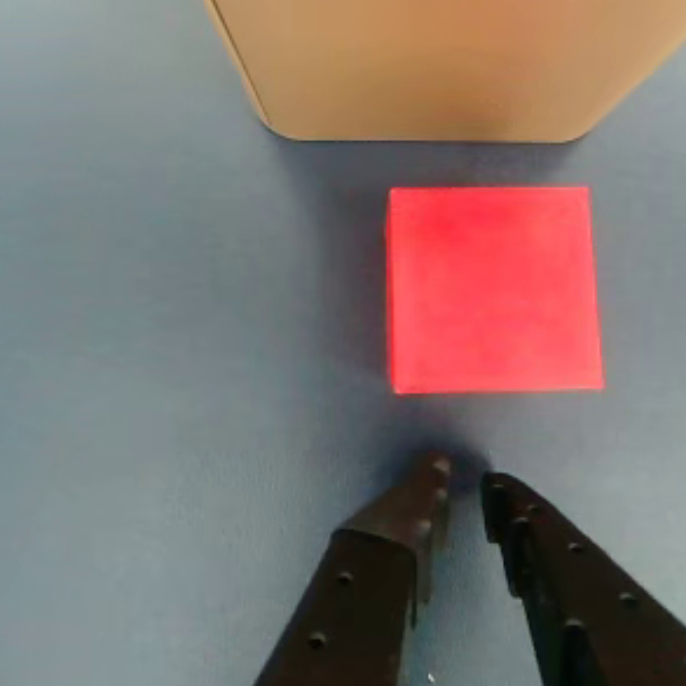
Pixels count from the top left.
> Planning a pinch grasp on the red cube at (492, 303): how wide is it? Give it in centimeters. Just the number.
3.6
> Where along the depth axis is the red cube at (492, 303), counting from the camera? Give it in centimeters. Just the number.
10.0
